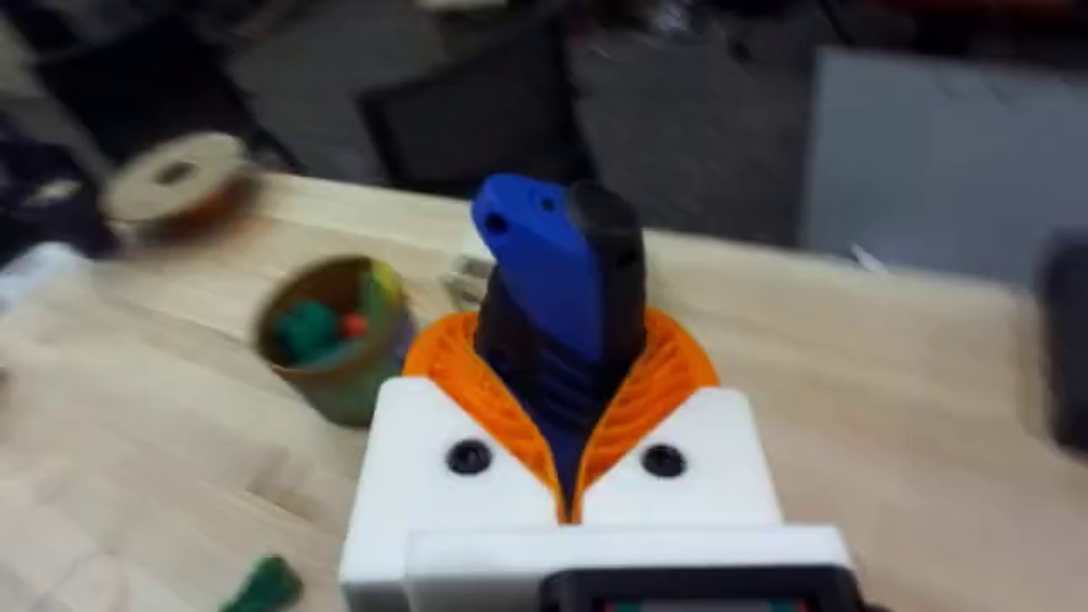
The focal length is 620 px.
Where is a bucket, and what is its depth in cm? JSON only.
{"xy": [337, 381], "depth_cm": 52.7}
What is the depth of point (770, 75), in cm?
278.4
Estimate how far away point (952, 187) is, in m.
1.306
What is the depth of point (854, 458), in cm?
48.8
